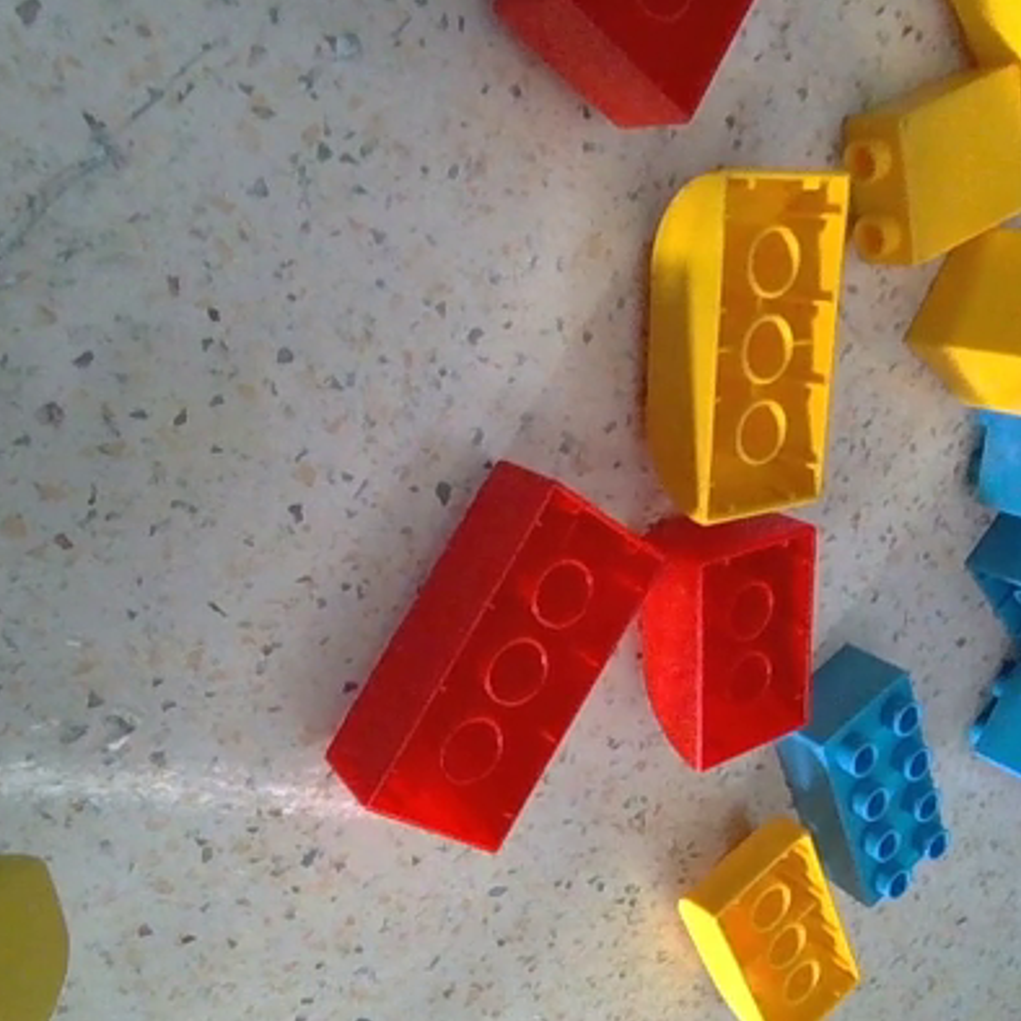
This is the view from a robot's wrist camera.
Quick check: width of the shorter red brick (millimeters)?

38 millimetres, roughly.

